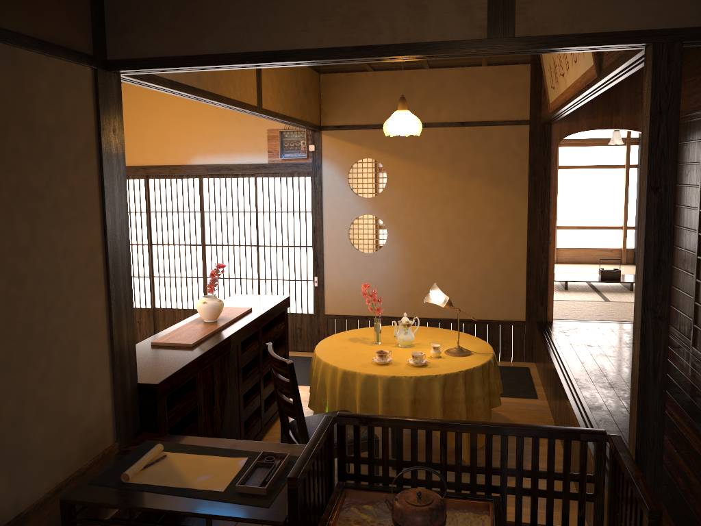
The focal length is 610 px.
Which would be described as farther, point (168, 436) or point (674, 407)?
point (674, 407)

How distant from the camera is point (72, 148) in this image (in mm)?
2496

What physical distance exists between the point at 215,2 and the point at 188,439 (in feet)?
6.35

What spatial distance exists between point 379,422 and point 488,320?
13.1 feet

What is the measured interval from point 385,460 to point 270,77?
3302 mm

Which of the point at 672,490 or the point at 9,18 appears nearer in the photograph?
the point at 9,18

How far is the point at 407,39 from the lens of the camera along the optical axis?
7.98 ft

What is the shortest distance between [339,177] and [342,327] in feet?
5.39

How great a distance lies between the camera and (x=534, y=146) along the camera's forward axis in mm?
6072

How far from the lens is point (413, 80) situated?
624 cm

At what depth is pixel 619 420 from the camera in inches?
148

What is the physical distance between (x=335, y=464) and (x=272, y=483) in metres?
1.92

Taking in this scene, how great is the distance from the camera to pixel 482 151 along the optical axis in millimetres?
6181

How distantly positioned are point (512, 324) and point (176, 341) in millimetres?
3829

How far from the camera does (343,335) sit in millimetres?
4841

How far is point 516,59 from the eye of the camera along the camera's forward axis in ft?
19.1

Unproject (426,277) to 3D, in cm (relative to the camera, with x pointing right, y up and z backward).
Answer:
(81, -34, -645)

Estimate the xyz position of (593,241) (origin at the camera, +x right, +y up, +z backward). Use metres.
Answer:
(5.64, 0.09, -14.06)

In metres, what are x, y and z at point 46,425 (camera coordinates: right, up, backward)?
(-1.18, -0.70, -2.36)

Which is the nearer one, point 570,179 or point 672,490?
point 672,490

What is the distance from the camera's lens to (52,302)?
2383 millimetres

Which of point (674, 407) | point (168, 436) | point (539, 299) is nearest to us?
point (168, 436)

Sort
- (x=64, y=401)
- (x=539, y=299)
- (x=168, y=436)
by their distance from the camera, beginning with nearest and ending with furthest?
(x=64, y=401)
(x=168, y=436)
(x=539, y=299)
